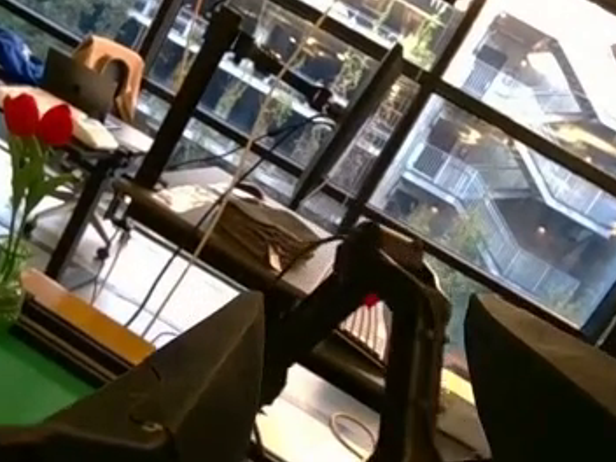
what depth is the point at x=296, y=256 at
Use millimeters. 1167 millimeters
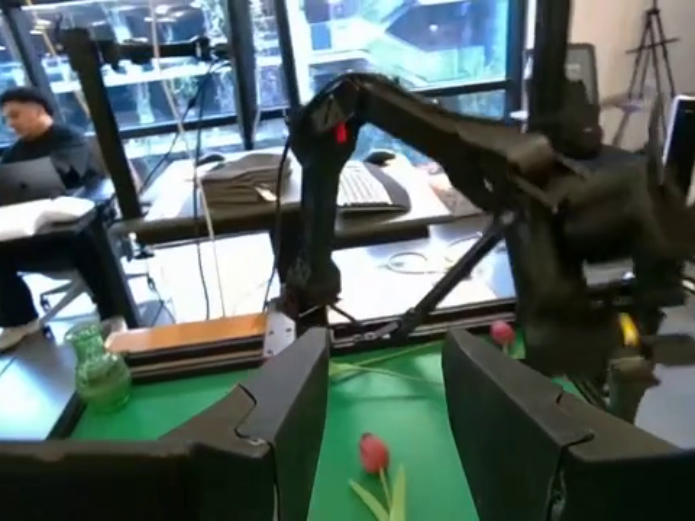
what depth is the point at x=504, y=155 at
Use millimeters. 382 millimeters
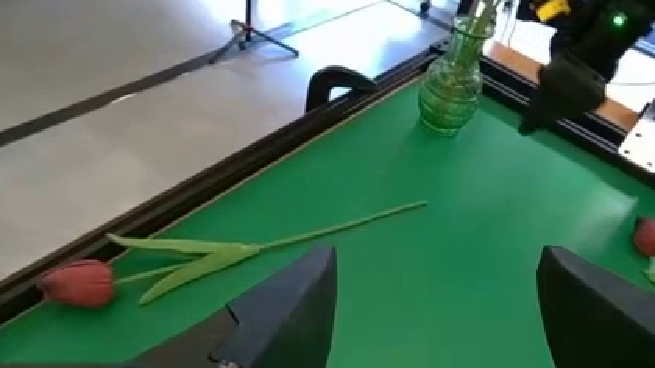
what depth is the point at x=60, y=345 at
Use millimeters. 364 millimeters
